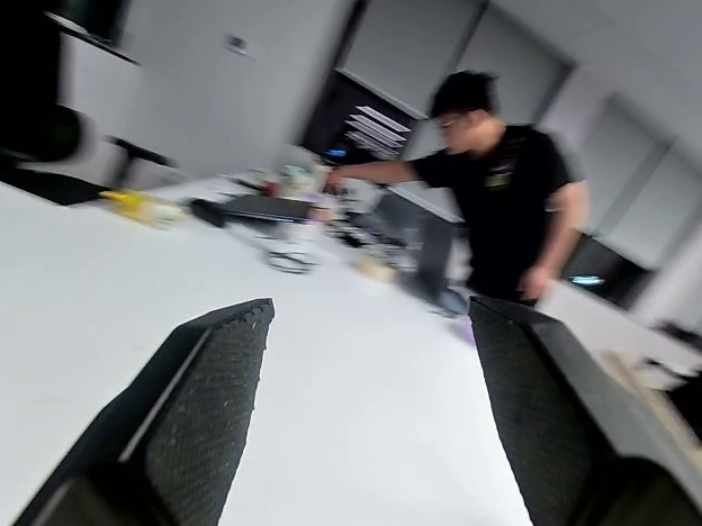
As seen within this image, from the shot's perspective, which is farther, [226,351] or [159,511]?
[226,351]

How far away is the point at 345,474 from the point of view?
0.918 ft

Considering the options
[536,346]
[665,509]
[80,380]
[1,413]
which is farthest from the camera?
[80,380]

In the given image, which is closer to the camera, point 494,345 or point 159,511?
point 159,511

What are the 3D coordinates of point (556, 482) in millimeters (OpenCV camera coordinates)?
(36, 39, 57)

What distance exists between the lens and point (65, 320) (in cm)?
30.3

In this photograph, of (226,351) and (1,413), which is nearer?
(226,351)

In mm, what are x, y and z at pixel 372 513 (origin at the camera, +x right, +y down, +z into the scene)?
(17, 196, 256)

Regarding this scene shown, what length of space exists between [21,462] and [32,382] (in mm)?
66

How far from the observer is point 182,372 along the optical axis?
0.060 m

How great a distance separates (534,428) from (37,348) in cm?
34.1

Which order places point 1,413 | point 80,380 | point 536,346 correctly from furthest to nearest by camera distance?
point 80,380
point 1,413
point 536,346

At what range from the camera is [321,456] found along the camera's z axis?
28.5 centimetres

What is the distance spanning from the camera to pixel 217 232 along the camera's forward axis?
699mm

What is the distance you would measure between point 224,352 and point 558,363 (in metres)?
0.066

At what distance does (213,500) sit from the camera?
63 mm

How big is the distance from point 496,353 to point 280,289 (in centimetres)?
52.2

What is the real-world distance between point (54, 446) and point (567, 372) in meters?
0.277

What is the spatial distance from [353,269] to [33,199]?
24.92 inches

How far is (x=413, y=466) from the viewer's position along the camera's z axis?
0.323 m

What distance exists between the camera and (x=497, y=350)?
82 millimetres

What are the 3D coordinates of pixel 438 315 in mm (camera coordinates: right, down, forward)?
(235, 141, 903)

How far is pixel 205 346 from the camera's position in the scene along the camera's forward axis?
66mm
